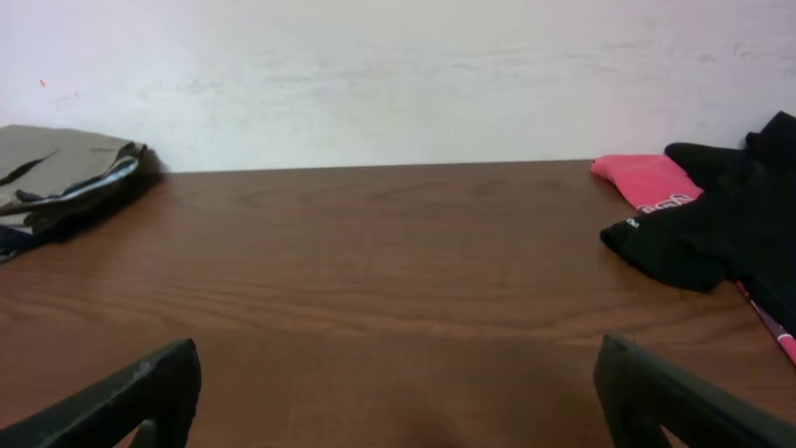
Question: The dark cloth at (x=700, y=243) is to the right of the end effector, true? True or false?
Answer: true

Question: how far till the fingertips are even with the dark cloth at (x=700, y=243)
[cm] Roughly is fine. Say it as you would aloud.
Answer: twenty-four centimetres

